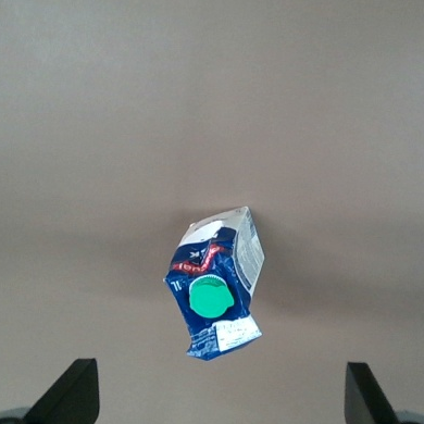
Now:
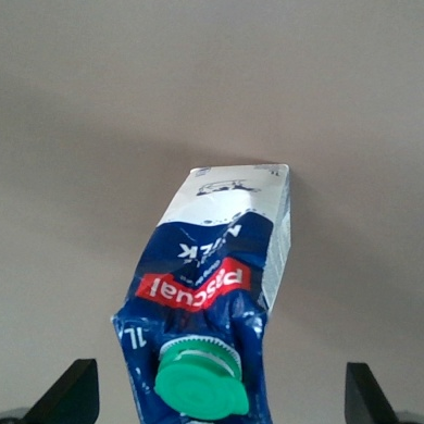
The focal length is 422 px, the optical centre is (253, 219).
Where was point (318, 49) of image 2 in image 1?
[244, 136]
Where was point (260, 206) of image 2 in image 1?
[228, 224]
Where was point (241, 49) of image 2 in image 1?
[201, 147]
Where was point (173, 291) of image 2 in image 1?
[190, 267]
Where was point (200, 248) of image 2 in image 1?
[200, 251]
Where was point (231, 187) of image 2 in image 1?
[211, 221]
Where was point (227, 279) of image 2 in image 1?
[212, 251]
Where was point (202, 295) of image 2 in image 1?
[204, 265]
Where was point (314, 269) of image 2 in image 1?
[285, 268]
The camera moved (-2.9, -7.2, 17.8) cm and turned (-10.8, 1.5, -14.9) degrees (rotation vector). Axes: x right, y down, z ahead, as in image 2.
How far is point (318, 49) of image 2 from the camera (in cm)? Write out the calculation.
Same point in image 1: (244, 136)
Lens distortion: small
Corrected for the turn = (244, 136) rotated by (10.8, -1.5, 14.9) degrees = (266, 49)
Parallax in x = 266 - 318 = -52 px
Pixels from centre = 266 - 253 = 13 px
Depth = (focal length * move right - pixels from centre * move ahead) / parallax = (422 * (-2.9) - 13 * 17.8) / (-52) = (-1223.8 - 231.4) / (-52) = -1455.2 / (-52) = 28.0 cm
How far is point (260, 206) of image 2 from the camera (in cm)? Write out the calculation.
Same point in image 1: (228, 224)
Lens distortion: small
Corrected for the turn = (228, 224) rotated by (10.8, -1.5, 14.9) degrees = (226, 136)
Parallax in y = 136 - 206 = -70 px
Pixels from centre = 136 - 219 = -83 px
Depth = (focal length * move down - pixels from centre * move ahead) / parallax = (422 * (-7.2) - (-83) * 17.8) / (-70) = (-3038.4 - (-1477.4)) / (-70) = -1561 / (-70) = 22.3 cm
